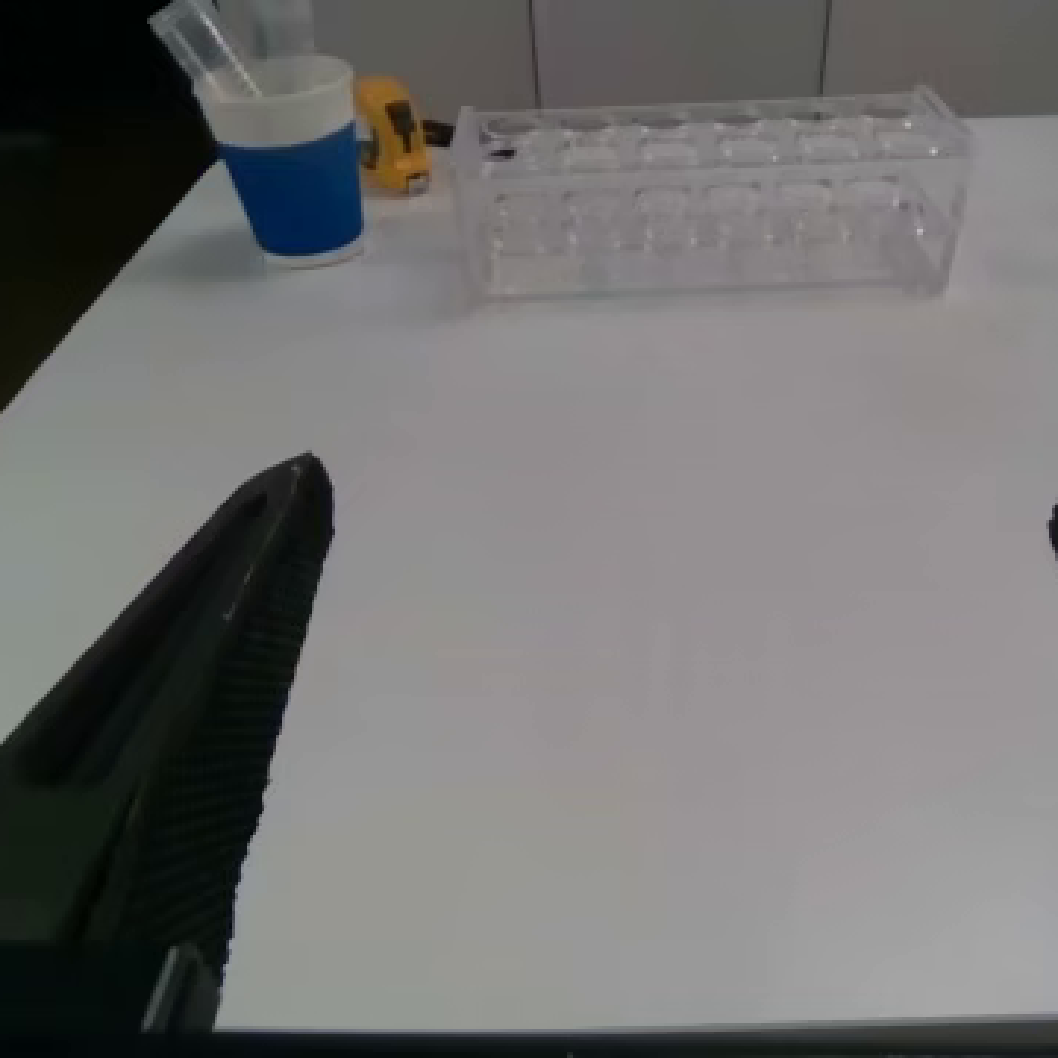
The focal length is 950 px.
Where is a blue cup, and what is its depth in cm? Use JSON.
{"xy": [283, 133], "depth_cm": 46.2}
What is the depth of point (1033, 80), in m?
1.114
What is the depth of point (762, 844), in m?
0.246
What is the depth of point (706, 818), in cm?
25.3
